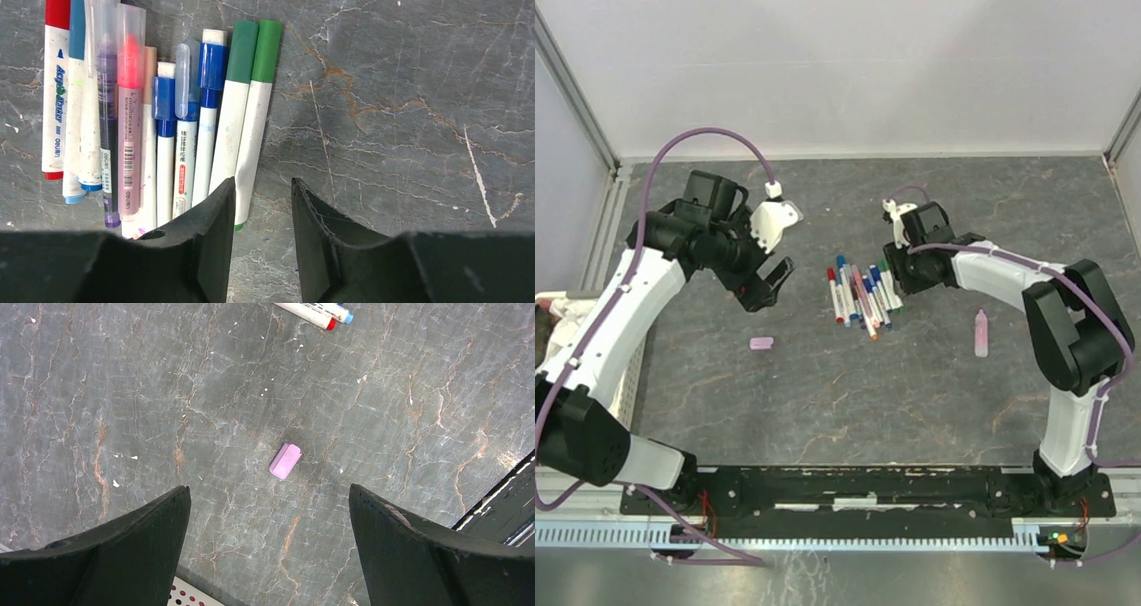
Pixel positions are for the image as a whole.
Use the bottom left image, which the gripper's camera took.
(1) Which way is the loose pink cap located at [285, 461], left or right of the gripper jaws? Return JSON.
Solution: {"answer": "right"}
